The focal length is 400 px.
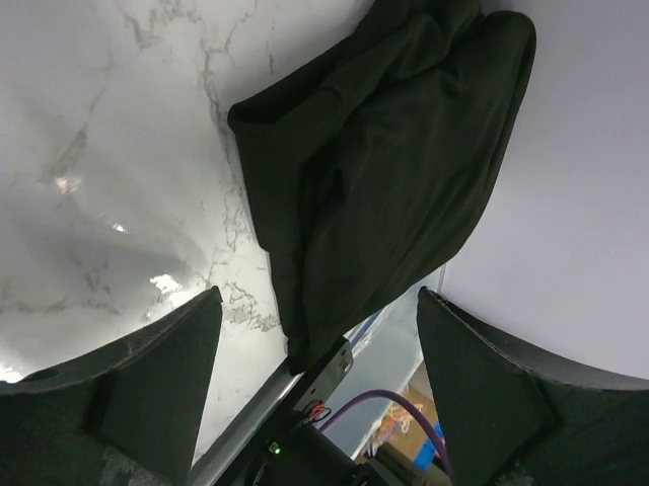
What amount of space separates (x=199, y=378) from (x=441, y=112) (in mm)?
171

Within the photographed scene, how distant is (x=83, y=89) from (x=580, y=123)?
0.328 m

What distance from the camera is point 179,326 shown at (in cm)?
10.6

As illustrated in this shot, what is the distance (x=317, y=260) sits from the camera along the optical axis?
19.4cm

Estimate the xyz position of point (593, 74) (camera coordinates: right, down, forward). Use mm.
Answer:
(185, -116, 267)

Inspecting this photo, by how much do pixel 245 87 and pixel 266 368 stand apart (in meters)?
0.181

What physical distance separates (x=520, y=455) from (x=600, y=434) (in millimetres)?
23

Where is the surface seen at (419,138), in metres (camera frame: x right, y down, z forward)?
(0.049, -0.054, 0.200)

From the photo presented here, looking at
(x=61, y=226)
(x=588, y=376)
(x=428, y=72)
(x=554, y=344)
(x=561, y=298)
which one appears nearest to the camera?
(x=588, y=376)

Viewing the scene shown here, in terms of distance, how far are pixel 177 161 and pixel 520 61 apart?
0.760ft

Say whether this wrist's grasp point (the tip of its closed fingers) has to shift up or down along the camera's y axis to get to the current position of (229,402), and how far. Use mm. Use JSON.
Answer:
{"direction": "down", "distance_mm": 75}

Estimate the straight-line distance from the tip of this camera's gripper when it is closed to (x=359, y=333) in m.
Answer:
0.236

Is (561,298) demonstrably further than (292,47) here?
Yes

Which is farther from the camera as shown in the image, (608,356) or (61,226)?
(608,356)

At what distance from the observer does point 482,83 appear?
0.214 meters

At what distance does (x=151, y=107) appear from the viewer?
0.364 feet

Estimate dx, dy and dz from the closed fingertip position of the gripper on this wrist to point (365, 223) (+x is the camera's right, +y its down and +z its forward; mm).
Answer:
(23, -31, 47)

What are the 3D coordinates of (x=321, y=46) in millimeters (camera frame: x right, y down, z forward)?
(0, -77, 153)

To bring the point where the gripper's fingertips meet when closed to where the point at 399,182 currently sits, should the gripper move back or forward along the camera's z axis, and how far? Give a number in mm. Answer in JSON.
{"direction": "forward", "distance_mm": 56}

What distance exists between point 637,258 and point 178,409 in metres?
0.403

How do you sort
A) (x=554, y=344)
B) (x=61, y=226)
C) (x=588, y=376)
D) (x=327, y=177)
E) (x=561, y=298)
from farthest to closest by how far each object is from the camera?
(x=554, y=344) → (x=561, y=298) → (x=327, y=177) → (x=61, y=226) → (x=588, y=376)

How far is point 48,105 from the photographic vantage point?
9.1cm

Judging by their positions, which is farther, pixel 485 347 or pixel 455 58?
pixel 455 58

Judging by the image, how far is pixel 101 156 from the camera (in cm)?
10.6

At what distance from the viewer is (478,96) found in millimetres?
218

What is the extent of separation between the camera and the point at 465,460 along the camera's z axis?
100mm

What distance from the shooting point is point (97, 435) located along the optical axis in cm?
6.8
